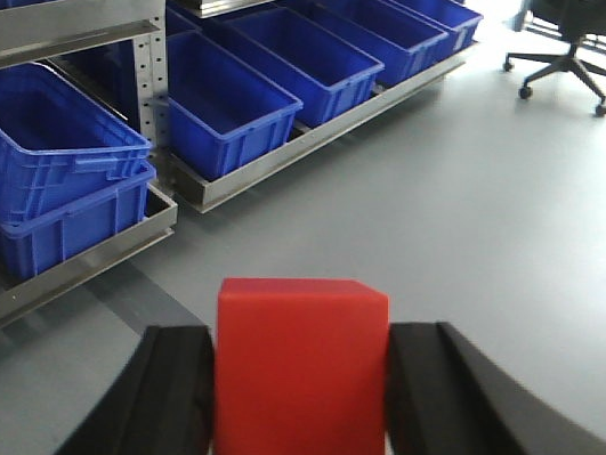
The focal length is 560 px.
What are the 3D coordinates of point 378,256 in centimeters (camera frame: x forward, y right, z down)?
(171.0, 22.8, 8.6)

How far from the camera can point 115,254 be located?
1.335 m

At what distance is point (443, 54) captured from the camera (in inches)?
94.66

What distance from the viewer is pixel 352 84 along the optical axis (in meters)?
1.832

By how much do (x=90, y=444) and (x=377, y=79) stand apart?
2.203m

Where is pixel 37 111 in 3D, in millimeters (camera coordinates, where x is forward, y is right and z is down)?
(1423, -675, -297)

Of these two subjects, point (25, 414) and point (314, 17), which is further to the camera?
point (314, 17)

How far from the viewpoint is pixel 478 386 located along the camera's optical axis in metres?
0.089

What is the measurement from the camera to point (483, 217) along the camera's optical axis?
1.934m

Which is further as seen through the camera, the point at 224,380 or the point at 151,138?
the point at 151,138

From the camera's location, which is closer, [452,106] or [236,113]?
[236,113]

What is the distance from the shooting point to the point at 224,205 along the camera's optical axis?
6.021 ft

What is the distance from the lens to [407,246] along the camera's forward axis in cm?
176.0

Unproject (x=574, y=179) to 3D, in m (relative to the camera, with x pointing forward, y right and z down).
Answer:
(2.206, 1.051, -0.187)

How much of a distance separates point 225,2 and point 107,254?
643 millimetres

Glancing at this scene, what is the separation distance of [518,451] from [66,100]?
1455 millimetres

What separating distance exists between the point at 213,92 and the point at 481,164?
1.092 meters

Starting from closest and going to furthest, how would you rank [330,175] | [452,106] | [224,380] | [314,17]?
1. [224,380]
2. [330,175]
3. [314,17]
4. [452,106]

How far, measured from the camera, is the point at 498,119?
8.500 feet

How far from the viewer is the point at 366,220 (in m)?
1.847

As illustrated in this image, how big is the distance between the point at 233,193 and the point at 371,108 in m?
0.736

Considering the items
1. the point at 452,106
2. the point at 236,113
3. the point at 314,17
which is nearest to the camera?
the point at 236,113

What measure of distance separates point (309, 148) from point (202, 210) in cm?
47.4
